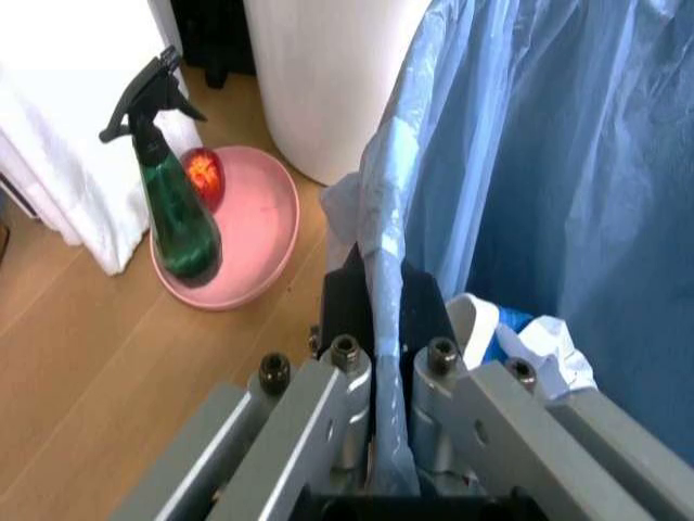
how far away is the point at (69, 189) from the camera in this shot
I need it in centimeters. 38.9 centimeters.
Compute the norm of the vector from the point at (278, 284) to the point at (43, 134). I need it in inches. 11.1 inches.
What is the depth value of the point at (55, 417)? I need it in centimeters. 41.6 centimeters.
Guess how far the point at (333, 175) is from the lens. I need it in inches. 21.2 inches.
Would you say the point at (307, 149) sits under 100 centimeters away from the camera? Yep.
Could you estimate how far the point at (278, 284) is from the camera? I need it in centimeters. 49.4 centimeters.
